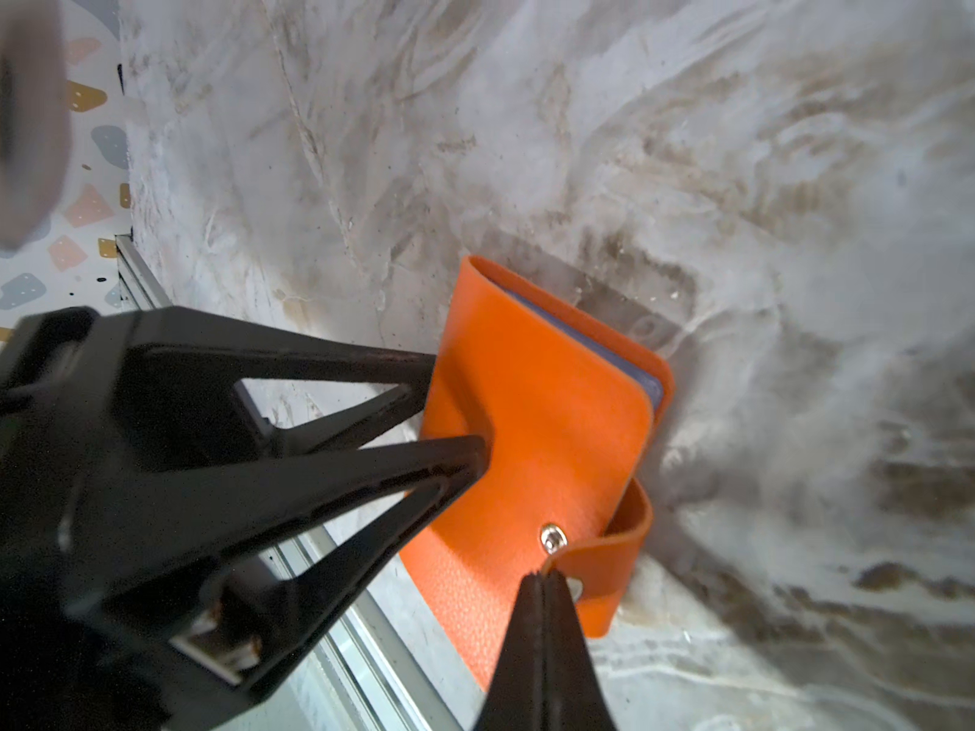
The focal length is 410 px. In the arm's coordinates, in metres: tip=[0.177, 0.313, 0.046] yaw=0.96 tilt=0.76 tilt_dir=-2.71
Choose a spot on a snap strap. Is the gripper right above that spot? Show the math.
Snap strap: at (606, 570)
Where the gripper would land: (605, 541)
Error right in the picture ≈ 0.009 m
Error up in the picture ≈ 0.003 m
Picture right, in the arm's axes = (cos(yaw), sin(yaw)) = (cos(0.96), sin(0.96)) = (0.574, 0.819)
Picture up, in the arm's axes = (-sin(yaw), cos(yaw)) = (-0.819, 0.574)
Move = error right * picture right + error up * picture up = 0.009 * (0.574, 0.819) + 0.003 * (-0.819, 0.574) = (0.003, 0.009) m
Target = tip + move = (0.177, 0.313) + (0.003, 0.009) = (0.180, 0.322) m
Length of the move = sqrt(0.003^2 + 0.009^2) = 0.009 m
Lined up (within 0.02 m)? 0.009 < 0.02, so yes
